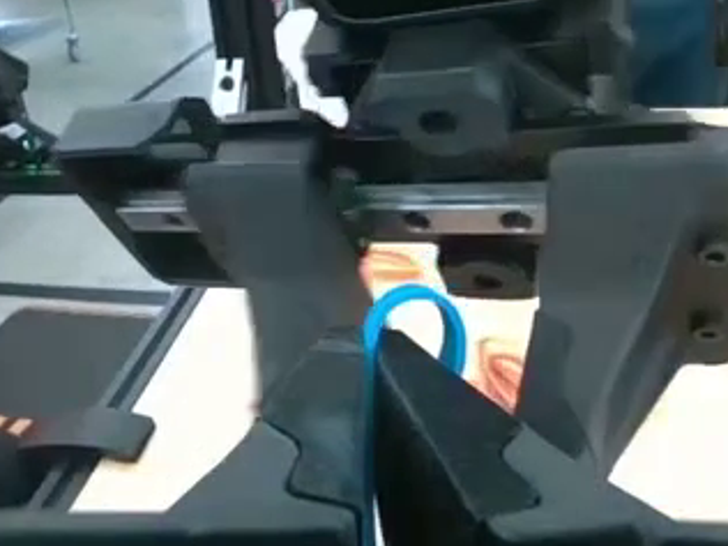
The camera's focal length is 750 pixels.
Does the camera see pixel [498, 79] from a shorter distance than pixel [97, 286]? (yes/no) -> yes
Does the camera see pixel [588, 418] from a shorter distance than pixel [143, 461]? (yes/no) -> yes
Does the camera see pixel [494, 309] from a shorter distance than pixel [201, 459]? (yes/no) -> no
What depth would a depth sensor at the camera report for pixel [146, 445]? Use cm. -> 34.0 cm
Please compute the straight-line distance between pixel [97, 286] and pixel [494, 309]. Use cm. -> 174.9 cm
